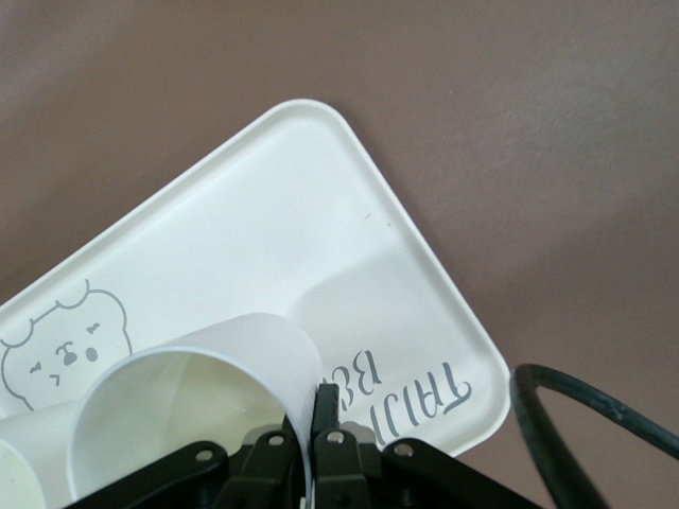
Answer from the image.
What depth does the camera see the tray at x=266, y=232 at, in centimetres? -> Roughly 25.4 cm
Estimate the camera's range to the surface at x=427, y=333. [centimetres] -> Roughly 23.7 cm
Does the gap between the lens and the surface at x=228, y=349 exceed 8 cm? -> Yes
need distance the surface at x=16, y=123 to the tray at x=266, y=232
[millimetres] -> Roughly 203 mm
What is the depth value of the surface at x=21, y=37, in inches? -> Roughly 11.3 in
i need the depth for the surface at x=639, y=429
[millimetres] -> Roughly 220 mm
